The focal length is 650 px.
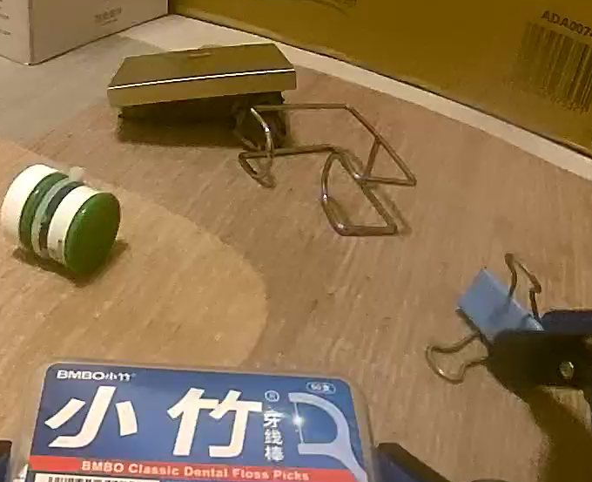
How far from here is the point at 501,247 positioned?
293mm

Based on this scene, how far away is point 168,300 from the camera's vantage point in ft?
0.734

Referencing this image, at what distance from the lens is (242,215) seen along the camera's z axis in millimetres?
272

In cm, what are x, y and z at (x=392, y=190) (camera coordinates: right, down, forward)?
(4.7, -2.5, 31.1)

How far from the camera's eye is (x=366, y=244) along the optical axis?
0.274 m

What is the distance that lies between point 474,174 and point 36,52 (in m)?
0.257

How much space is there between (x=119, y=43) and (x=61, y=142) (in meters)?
0.130

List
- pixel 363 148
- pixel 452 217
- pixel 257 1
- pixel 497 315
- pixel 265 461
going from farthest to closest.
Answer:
1. pixel 257 1
2. pixel 363 148
3. pixel 452 217
4. pixel 497 315
5. pixel 265 461

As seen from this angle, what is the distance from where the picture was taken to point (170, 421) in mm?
136

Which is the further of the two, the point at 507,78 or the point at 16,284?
the point at 507,78

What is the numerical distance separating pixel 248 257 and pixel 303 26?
0.233 m

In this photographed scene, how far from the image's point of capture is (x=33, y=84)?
331 millimetres

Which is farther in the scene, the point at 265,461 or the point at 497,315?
the point at 497,315

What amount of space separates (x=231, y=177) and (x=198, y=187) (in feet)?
0.060

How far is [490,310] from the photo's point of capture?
235mm

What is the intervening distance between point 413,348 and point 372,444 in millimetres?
93

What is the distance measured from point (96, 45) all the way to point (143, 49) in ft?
0.099

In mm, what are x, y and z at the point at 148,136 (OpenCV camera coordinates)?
(-70, -51, 307)

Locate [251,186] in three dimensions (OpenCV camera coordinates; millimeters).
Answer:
(-20, -24, 289)

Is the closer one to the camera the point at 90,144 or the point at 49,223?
the point at 49,223

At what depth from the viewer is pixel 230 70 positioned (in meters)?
0.301

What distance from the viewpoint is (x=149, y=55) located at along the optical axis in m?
0.354

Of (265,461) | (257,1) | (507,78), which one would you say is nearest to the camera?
(265,461)
